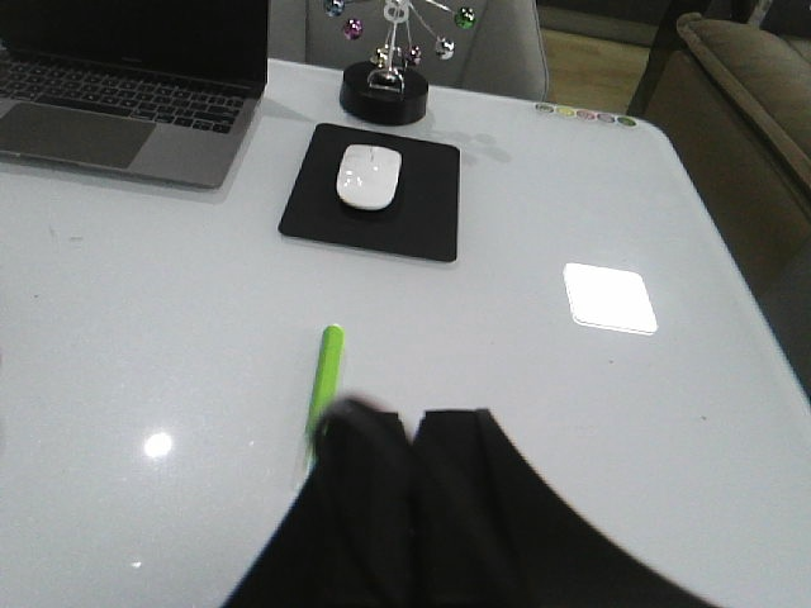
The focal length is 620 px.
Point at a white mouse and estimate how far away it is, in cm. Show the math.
Position in the image: (370, 167)
Edge pixels: (338, 170), (396, 183)
Size in the image = √((396 - 338)² + (183 - 170)²) = 59 px
Physical size ≈ 5.8 cm
Depth = focal length · physical size / size in the image = 620 · 5.8 / 59 = 60.9 cm
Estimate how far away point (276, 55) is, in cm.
88.0
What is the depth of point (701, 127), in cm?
138.1
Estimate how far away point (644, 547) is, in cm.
39.5
